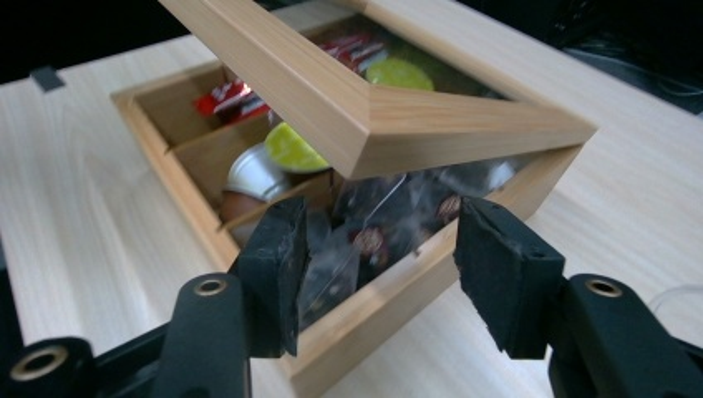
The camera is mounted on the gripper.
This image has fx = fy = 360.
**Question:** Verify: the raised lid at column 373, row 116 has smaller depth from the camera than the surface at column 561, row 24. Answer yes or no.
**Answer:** yes

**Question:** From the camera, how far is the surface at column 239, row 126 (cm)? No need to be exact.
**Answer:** 23 cm

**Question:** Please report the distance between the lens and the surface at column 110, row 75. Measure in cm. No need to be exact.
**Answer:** 39 cm

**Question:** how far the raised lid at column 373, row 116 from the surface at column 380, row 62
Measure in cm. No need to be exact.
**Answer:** 22 cm

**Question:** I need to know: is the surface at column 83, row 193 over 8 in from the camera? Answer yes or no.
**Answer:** yes

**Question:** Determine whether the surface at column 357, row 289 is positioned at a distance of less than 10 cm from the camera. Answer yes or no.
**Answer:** no

